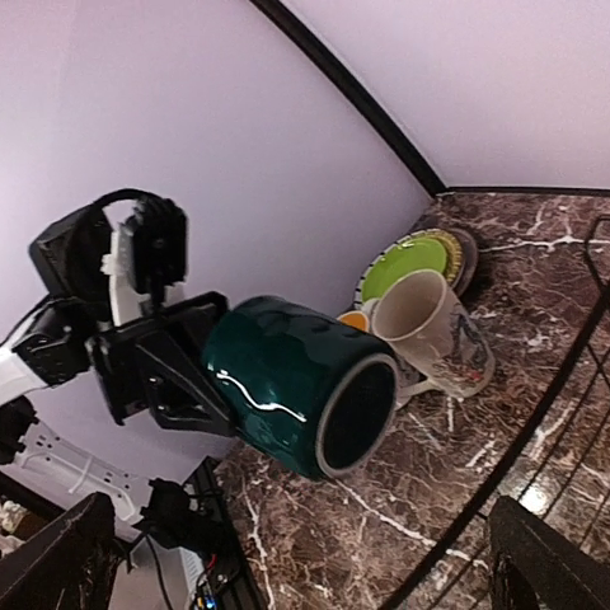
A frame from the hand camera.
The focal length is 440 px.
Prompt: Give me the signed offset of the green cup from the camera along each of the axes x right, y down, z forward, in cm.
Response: (0.3, 3.4, 19.6)

